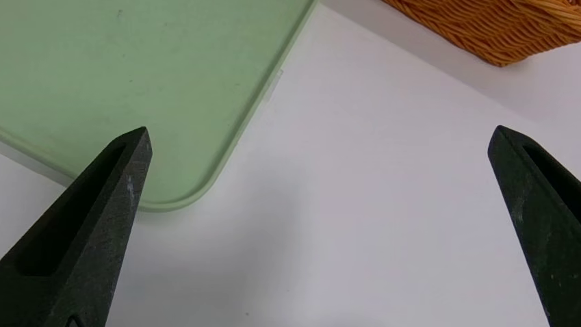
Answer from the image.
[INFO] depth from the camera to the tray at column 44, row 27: 26.1 centimeters
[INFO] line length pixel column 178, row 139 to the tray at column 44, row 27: 10.7 centimeters
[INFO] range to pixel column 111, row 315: 20.5 centimeters
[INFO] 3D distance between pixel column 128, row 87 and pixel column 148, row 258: 10.5 centimeters
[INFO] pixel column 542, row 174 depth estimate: 9.9 centimeters
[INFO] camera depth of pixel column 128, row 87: 26.1 centimeters
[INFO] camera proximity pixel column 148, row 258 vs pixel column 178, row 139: pixel column 148, row 258
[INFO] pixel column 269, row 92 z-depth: 29.5 centimeters
